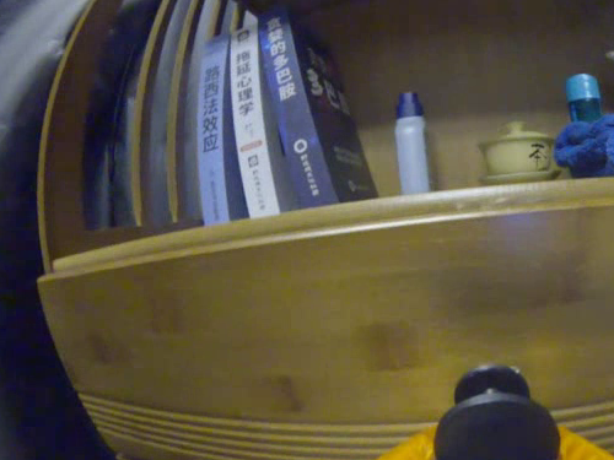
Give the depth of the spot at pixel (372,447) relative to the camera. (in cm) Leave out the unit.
13.8

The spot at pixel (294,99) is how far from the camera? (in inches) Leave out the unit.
14.7

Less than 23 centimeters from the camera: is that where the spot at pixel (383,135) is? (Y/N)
N.

